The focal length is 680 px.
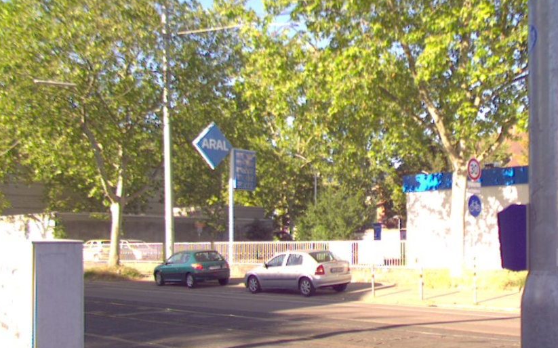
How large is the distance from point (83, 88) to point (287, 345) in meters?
25.9

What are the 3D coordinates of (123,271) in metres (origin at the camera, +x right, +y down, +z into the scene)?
(-7.08, 4.45, 32.07)

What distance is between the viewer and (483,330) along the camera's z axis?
35.1ft

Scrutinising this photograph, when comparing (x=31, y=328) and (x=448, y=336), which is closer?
(x=31, y=328)

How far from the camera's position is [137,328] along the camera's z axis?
11.6m

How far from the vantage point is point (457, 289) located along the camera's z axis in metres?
20.2

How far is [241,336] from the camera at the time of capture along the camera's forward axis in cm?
1009

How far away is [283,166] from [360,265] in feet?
88.1

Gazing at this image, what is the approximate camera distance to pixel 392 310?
1562 centimetres

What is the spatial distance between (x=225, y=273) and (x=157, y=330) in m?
15.2

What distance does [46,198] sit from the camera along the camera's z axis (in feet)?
226

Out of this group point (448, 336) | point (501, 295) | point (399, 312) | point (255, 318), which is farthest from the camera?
point (501, 295)

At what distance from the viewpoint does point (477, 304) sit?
54.7 feet

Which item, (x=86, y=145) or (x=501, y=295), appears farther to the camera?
(x=86, y=145)

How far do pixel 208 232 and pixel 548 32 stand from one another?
54.0 m

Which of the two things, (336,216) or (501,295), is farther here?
(336,216)

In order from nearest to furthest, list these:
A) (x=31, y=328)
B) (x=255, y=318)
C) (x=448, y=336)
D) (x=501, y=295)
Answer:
(x=31, y=328), (x=448, y=336), (x=255, y=318), (x=501, y=295)

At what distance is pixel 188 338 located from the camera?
33.4ft

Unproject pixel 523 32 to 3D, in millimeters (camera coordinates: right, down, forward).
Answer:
(672, -378, 1828)

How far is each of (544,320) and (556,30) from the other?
1256cm

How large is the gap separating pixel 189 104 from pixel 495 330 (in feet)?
83.5

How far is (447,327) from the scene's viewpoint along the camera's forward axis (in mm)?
11010

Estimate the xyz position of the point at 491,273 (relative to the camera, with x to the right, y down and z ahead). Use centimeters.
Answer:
(673, 304, 2060)
